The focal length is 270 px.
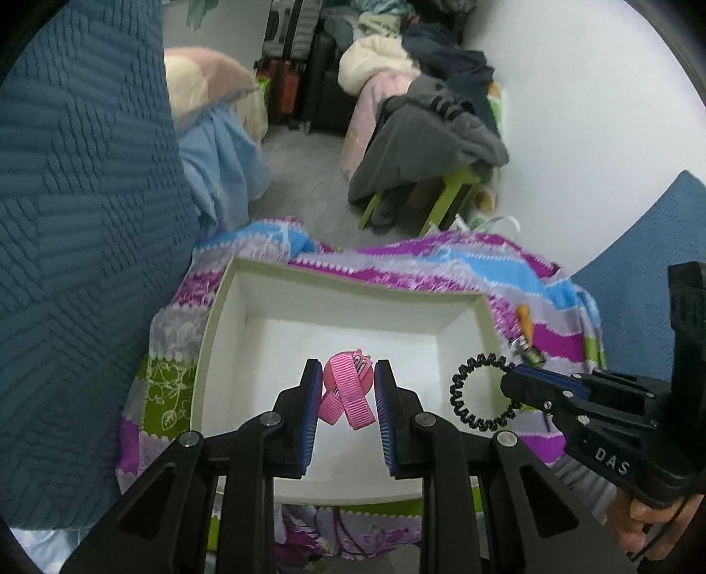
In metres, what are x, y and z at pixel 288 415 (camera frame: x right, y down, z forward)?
(-0.020, 0.040, 0.083)

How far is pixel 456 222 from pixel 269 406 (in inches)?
28.28

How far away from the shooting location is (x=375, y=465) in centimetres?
24.3

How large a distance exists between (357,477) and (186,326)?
0.22 metres

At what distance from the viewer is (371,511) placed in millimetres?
213

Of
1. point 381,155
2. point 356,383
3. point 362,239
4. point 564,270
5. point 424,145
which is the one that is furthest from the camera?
point 362,239

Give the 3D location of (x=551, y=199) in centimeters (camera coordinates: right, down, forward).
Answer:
(60.1, -28.5, 59.8)

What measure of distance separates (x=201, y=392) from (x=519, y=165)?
1.03 m

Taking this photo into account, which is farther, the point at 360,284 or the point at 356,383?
the point at 360,284

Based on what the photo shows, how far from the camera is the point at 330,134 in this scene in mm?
1427

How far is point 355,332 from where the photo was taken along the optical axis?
318 mm

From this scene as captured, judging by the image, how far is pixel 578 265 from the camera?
510 millimetres

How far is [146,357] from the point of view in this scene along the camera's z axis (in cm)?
19.9

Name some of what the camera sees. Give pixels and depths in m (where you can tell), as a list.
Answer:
- pink ribbon hair clip [347,389]: 0.120 m
- orange clip [524,319]: 0.394 m
- white open box [230,318]: 0.225 m
- clothes-covered green stool [445,196]: 0.725 m
- black spiral hair tie [478,392]

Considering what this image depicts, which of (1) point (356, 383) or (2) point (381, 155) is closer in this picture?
(1) point (356, 383)

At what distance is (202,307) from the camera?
208 mm

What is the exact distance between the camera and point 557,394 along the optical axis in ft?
0.36
